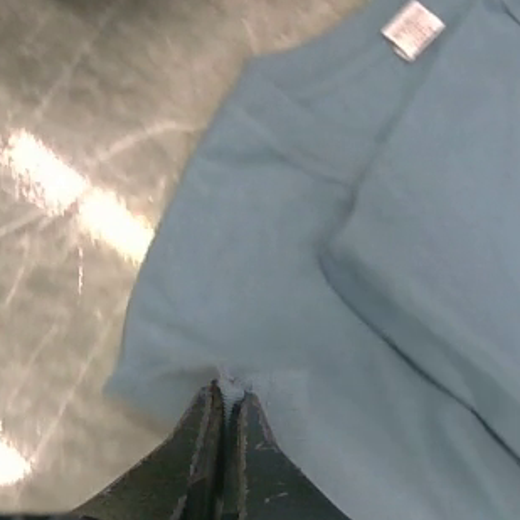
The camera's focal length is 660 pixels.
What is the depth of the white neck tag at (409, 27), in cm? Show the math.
Actual size ≈ 2.3 cm
Opposite edges: (397, 15), (428, 46)
Size in pixels = √((428 − 397)² + (46 − 15)²) = 44 px
Depth = focal length × actual size ÷ size in pixels = 660 × 2.3 ÷ 44 = 34.5 cm
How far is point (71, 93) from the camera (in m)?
0.315
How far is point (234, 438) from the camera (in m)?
0.119
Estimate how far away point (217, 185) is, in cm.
32.7
